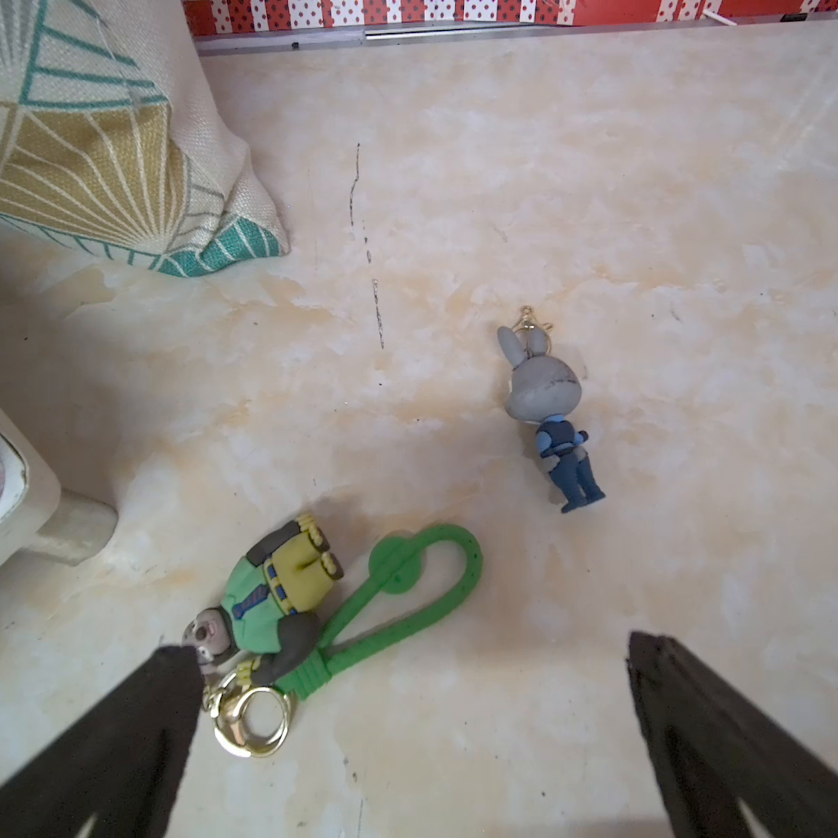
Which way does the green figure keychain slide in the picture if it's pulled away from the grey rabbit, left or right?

left

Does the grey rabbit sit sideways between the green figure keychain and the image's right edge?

yes

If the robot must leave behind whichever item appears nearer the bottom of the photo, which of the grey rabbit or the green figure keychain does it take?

the grey rabbit

